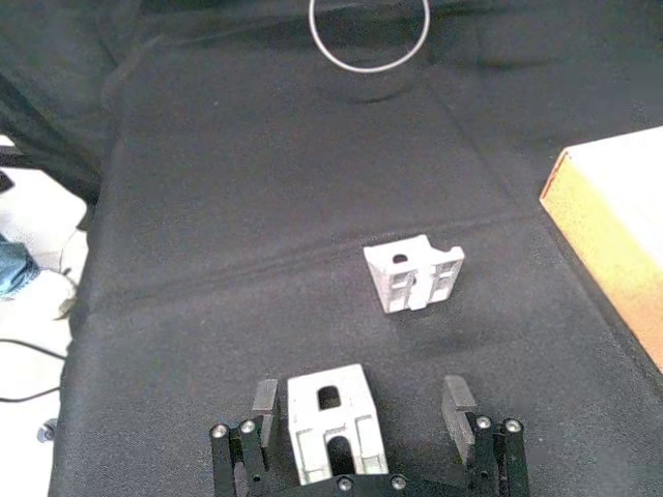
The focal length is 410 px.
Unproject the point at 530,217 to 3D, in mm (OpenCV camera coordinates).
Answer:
(118, -19, 240)

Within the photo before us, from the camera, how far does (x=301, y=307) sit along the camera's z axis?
8.45 inches

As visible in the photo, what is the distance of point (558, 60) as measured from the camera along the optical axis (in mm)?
329

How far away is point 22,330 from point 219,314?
1042mm

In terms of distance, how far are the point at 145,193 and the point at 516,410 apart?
9.79 inches

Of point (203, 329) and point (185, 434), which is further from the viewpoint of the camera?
point (203, 329)

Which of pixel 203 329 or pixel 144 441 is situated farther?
pixel 203 329

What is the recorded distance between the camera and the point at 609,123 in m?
0.283

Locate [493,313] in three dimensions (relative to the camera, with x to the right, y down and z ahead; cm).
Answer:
(8.3, 3.2, 20.6)

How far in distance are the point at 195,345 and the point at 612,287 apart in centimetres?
21.2

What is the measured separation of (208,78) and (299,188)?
0.501ft

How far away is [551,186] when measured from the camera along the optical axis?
231 mm

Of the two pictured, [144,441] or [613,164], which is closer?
[144,441]

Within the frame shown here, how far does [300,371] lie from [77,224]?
1.197 m

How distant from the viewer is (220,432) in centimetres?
13.2

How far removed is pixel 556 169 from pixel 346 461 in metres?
0.186

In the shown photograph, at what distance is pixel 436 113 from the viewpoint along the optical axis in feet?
0.978

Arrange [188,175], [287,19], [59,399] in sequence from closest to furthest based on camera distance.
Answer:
[59,399] → [188,175] → [287,19]

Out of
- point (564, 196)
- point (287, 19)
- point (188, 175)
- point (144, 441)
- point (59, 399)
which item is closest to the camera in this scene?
point (144, 441)

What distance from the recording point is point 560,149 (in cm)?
27.2

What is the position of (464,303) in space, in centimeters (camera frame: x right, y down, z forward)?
(6.9, 2.8, 21.0)

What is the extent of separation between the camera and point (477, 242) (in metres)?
0.232

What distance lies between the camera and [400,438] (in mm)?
175
